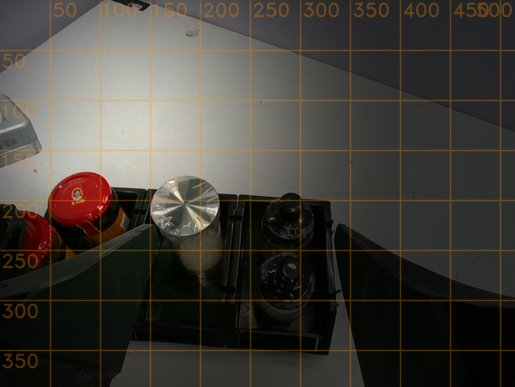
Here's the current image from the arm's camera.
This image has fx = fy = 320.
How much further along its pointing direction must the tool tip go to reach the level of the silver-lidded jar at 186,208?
Roughly 11 cm ahead of the tips.
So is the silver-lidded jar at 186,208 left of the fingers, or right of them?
Left, I think.
